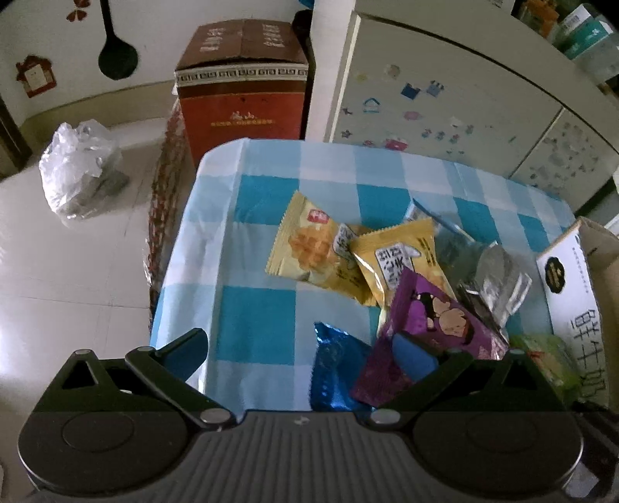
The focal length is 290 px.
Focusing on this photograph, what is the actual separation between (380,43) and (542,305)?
0.991 feet

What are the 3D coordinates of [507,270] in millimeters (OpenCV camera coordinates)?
(180, 3, 205)

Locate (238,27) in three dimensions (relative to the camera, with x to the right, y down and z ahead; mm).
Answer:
(-121, -464, 407)

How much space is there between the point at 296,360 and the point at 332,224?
9.9 cm

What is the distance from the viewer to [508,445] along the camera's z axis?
42 mm

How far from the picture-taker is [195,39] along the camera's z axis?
38.8cm

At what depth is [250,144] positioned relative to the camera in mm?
274

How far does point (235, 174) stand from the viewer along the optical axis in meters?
0.26

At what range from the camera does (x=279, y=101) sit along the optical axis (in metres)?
0.41

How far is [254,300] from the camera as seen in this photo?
0.20m

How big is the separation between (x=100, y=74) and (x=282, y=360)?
87.8 cm

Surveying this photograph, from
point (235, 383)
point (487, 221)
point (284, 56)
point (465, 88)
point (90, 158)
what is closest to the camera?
point (235, 383)

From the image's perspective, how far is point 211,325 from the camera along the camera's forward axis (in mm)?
192

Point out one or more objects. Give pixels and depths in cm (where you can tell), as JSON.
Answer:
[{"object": "blue snack packet", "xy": [337, 372]}, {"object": "silver packet", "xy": [499, 283], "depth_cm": 19.7}, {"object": "purple snack packet", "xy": [437, 333], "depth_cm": 14.9}, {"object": "blue-checked table", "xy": [255, 310], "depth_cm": 20.2}, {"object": "white cardboard box", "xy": [569, 279]}, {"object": "red carton", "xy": [244, 97], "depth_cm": 39.6}]

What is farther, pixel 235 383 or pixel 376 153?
pixel 376 153

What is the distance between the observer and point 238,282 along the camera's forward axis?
0.21 metres

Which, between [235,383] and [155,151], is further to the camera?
[155,151]

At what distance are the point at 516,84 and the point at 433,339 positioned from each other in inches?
10.87
